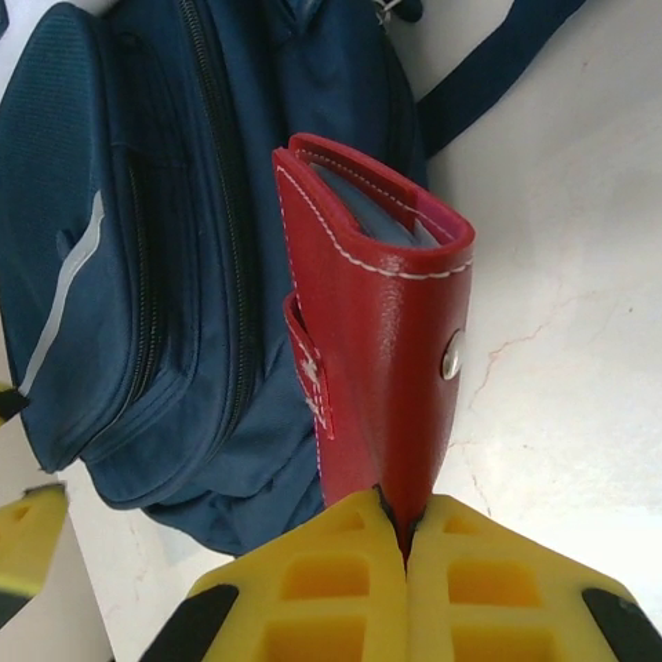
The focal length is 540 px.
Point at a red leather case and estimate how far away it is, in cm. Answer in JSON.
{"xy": [374, 309], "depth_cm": 6.8}
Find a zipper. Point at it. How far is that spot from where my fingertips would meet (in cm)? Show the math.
Where the fingertips would meet: pixel (409, 524), depth: about 9.4 cm
Zipper: pixel (213, 82), depth: about 18.0 cm
Forward = object depth - fingertip depth = 18.0 - 9.4 = 8.6 cm
Right of the fingertips: about -6.4 cm
Down from the fingertips: about -11.7 cm
Total distance = sqrt(forward^2 + right^2 + down^2) = sqrt(8.6^2 + (-6.4)^2 + (-11.7)^2) = 15.9 cm
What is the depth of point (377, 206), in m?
0.090
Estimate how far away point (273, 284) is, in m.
0.192
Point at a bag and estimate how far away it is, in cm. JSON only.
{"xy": [130, 127], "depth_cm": 17.5}
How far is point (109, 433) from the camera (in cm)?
22.7
